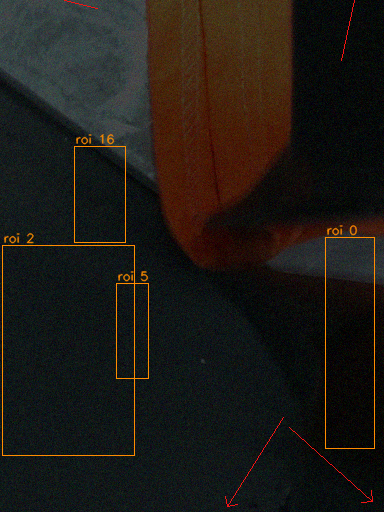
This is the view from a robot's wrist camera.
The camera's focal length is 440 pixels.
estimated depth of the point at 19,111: 0.118 m
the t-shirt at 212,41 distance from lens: 0.135 m
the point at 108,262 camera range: 0.138 m
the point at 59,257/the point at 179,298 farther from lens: the point at 179,298
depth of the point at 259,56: 0.141 m
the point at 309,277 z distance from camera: 0.112 m
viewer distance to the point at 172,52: 0.131 m
